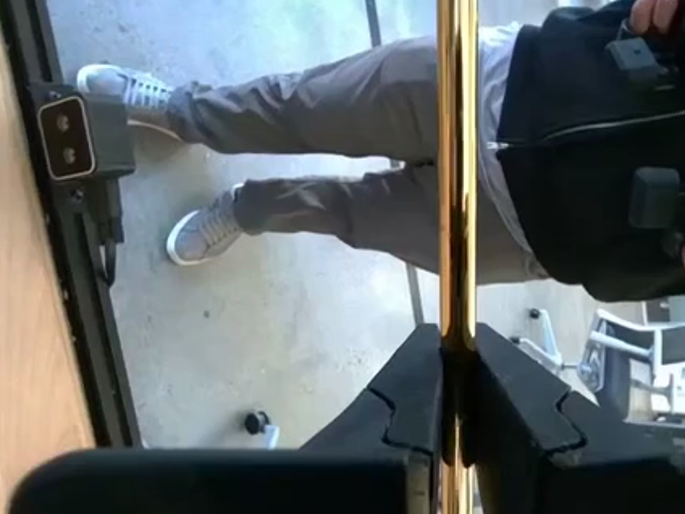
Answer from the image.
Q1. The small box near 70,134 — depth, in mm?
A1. The small box near 70,134 sits 312 millimeters from the camera.

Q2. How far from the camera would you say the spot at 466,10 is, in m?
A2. The spot at 466,10 lies at roughly 0.077 meters from the camera.

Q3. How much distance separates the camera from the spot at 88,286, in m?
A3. The spot at 88,286 has a depth from the camera of 0.355 meters.

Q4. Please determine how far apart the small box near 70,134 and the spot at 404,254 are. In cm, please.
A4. The small box near 70,134 and the spot at 404,254 are 76.4 centimeters apart.

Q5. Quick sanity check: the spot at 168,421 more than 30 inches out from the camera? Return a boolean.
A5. true

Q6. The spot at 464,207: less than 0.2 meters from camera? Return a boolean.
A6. true

